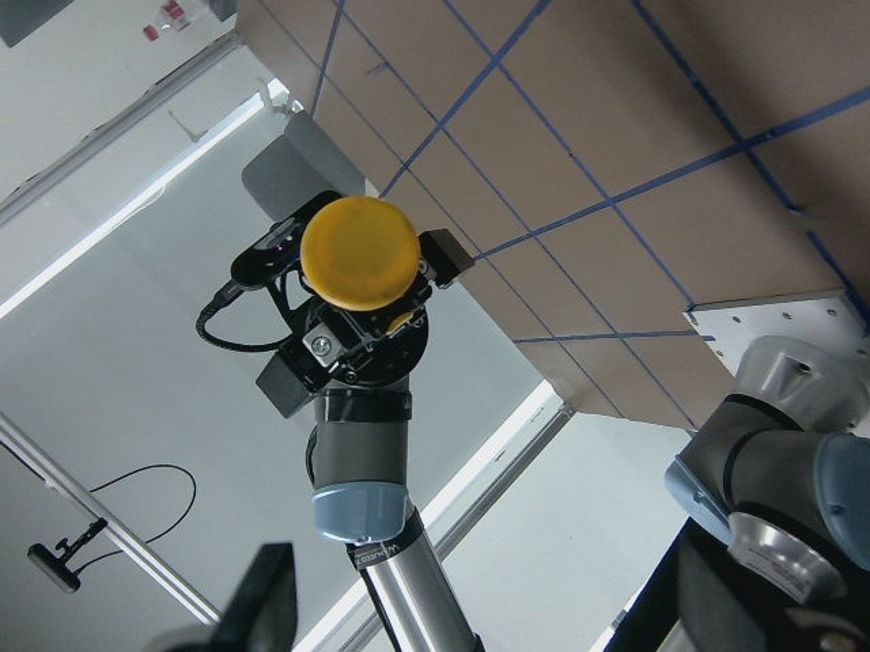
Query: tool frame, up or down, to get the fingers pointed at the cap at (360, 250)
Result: Up.
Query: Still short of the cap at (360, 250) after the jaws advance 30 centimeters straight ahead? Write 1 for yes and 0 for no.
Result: 0
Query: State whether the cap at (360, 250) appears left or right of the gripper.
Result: Left.
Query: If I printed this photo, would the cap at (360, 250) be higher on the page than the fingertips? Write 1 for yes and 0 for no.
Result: 1.
